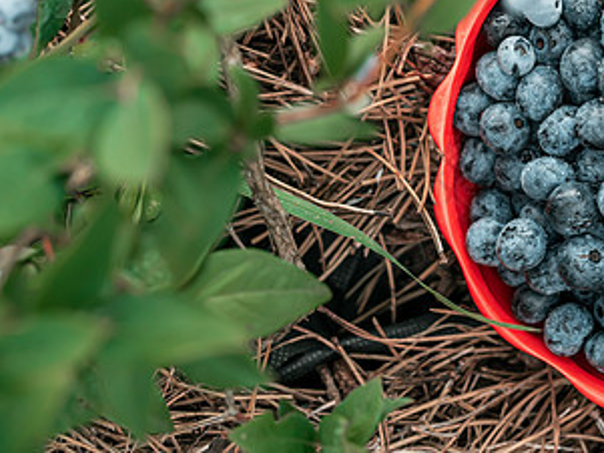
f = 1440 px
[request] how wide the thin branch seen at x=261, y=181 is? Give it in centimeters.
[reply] 0.6 centimeters
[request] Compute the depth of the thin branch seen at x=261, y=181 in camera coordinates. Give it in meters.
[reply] 0.413 meters
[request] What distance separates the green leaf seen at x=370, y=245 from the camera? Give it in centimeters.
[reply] 43.6 centimeters
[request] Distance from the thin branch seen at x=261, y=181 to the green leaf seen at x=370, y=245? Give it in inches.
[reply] 1.7 inches
